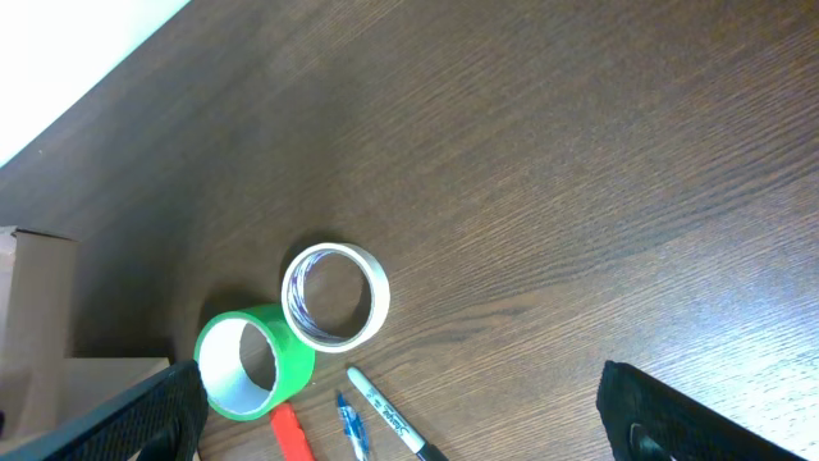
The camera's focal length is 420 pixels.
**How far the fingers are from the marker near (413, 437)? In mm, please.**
273 millimetres

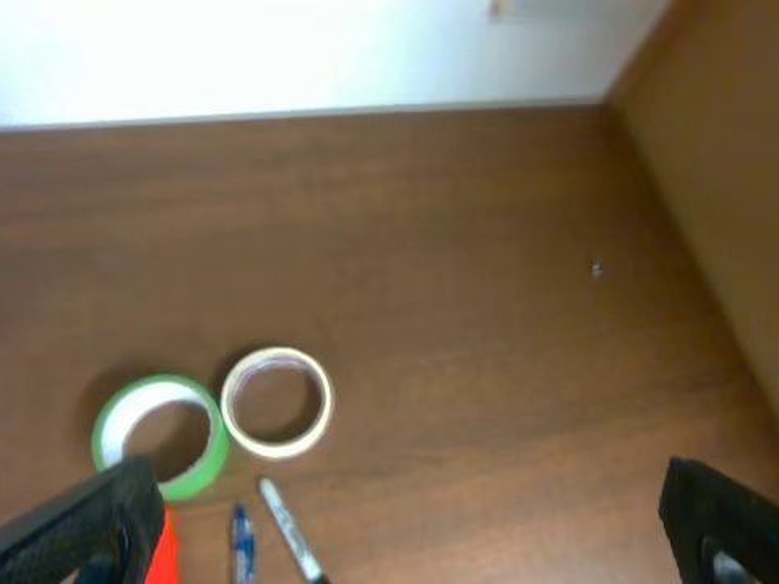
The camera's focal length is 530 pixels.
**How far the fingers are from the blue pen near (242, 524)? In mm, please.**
377 millimetres

